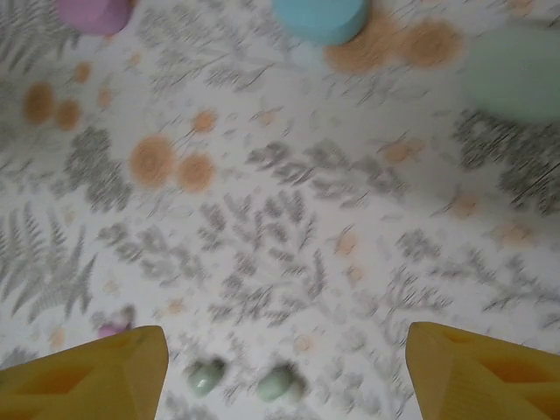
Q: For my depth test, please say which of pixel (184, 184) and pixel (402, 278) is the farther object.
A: Pixel (184, 184)
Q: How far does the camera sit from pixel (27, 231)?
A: Approx. 30.4 cm
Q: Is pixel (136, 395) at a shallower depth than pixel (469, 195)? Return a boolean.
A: True
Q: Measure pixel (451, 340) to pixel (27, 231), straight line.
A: Approx. 35.1 cm
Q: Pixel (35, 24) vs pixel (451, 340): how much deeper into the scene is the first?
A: Approx. 24.6 cm
